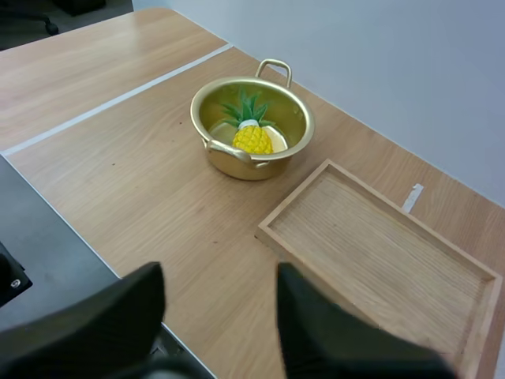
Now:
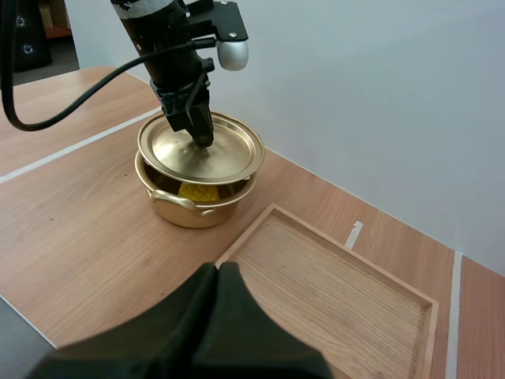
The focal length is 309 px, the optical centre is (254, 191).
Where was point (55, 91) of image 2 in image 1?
[112, 35]
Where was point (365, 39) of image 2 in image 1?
out of view
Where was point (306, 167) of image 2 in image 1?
[365, 122]
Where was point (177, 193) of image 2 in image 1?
[231, 143]
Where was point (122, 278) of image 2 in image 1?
[178, 224]
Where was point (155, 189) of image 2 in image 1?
[210, 139]
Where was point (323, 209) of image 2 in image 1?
[380, 168]
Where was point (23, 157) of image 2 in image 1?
[85, 102]
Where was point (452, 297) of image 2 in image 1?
out of view
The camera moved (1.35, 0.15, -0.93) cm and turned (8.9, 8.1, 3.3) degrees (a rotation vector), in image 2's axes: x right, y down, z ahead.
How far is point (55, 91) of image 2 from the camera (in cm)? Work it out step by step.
Match in image 1: (112, 35)
Lens distortion: small
Without the rotation = (112, 35) rotated by (-8.9, -8.1, -3.3) degrees = (59, 91)
Parallax in x = 59 − 55 = 4 px, too small to triangulate
Estimated depth ≈ 59.1 cm
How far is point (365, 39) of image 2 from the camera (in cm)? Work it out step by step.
Match in image 1: out of view, so can't triangulate
Estimated depth ≈ 41.3 cm
